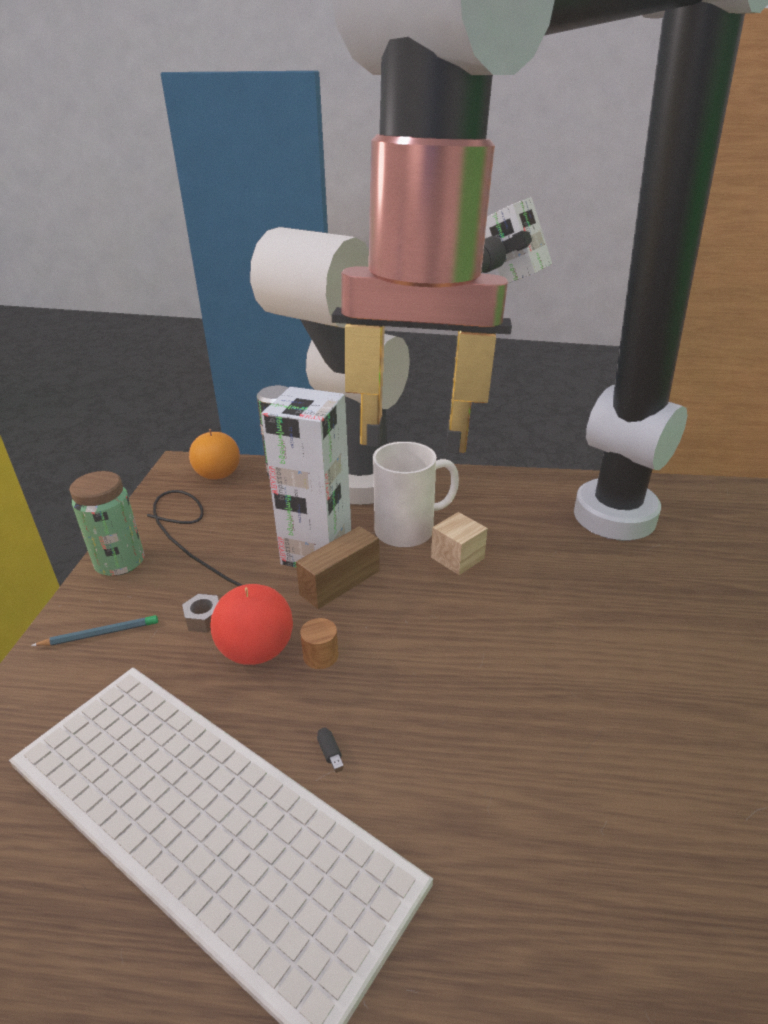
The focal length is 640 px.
Who is nearer to the camera, pixel x=407, y=354 or the box at x=307, y=470? Tell me briefly. Closer: the box at x=307, y=470
Distance of the plug at x=330, y=748 from the lens? Answer in cm. Round it. Tell me briefly. Looks like 57 cm.
I want to know how far the nut at x=197, y=608 is from the camera. Answer in cm. Round it. Tell me briefly. Estimated at 73 cm.
